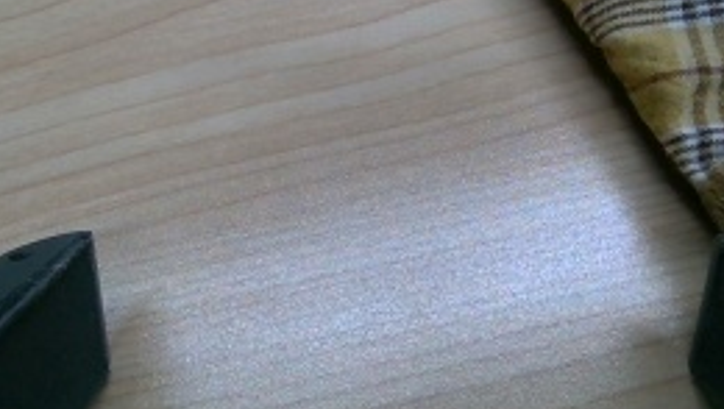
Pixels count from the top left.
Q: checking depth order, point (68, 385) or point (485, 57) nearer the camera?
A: point (68, 385)
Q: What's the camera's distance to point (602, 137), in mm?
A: 118
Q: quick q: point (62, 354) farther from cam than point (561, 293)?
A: No.
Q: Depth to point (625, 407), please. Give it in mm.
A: 94
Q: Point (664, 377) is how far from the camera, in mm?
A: 97
